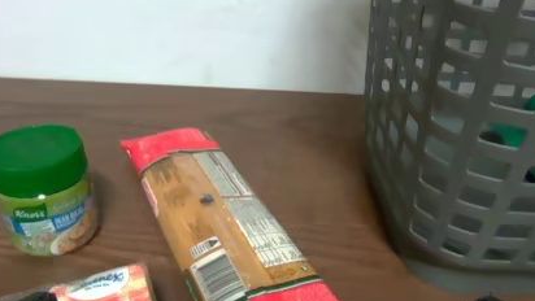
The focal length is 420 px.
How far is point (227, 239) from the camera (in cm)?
30.5
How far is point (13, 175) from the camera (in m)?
0.276
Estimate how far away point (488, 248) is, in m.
0.286
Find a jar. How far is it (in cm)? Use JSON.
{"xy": [40, 187], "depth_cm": 28.6}
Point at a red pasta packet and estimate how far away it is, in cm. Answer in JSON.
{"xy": [234, 257], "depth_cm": 29.0}
